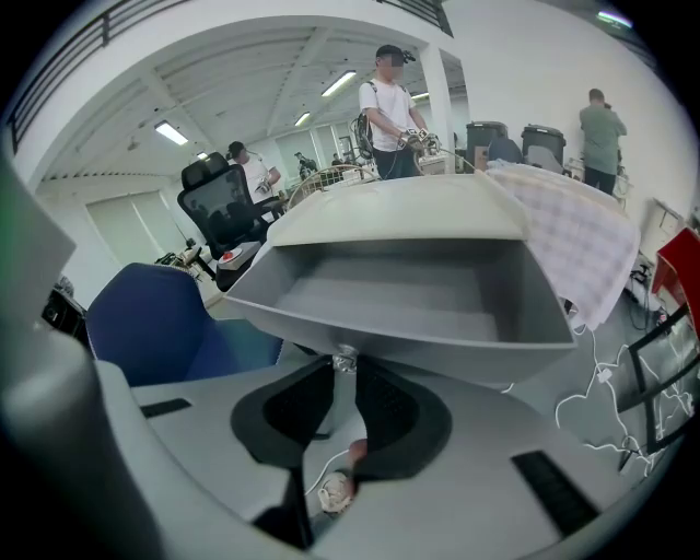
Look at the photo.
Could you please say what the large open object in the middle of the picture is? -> It is an open, empty grey drawer.
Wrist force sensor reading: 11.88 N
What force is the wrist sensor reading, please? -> 11.88 N
Between the spot at pixel x=263, y=318 and the open grey drawer at x=416, y=296, how far is it? I need it in cm. -> 13.1
The spot at pixel x=441, y=183 vs the open grey drawer at x=416, y=296: how much deeper into the scene is the first? I need it in cm. -> 2.2
From the camera, how far is the spot at pixel x=399, y=232? I need it in cm. -> 12.0
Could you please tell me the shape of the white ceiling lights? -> Long and rectangular
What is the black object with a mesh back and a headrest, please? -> An office chair
